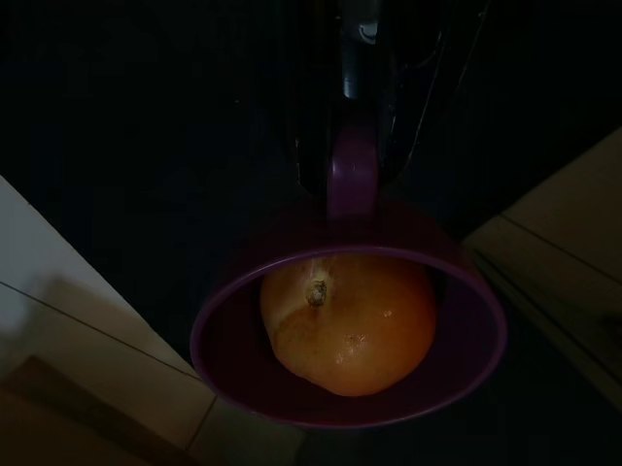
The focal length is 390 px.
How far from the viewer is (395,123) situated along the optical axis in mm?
69

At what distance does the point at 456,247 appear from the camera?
0.096 m

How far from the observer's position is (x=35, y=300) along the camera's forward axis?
754 mm

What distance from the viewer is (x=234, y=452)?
82.9 centimetres

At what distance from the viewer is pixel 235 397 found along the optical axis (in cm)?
12.1

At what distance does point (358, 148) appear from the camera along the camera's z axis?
0.070 metres

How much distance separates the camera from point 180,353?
79.2 cm

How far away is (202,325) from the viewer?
0.334 feet
